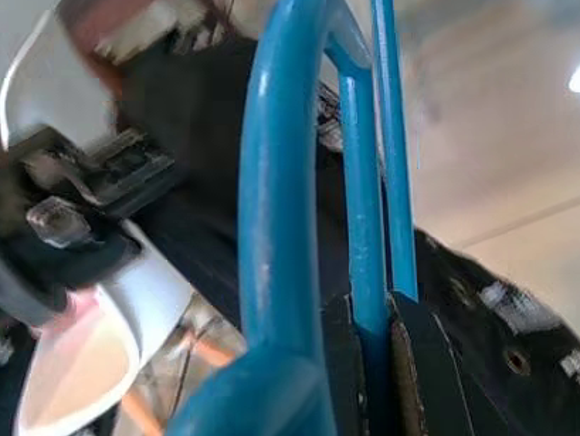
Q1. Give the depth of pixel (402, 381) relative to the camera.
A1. Approx. 77 mm.

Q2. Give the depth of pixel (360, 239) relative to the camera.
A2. Approx. 94 mm.

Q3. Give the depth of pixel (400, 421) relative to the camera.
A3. Approx. 74 mm.

